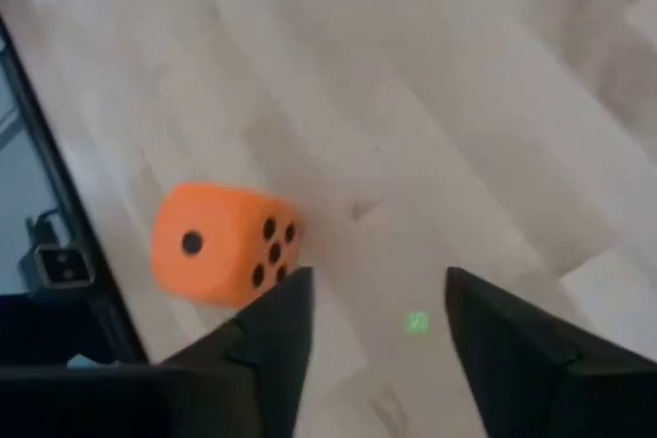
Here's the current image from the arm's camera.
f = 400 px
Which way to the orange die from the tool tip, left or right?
With the gripper as reference, the orange die sits to the left.
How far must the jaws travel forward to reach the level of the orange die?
The orange die lies ahead of the gripper tips, along the gripper axis, by 12.4 centimetres.
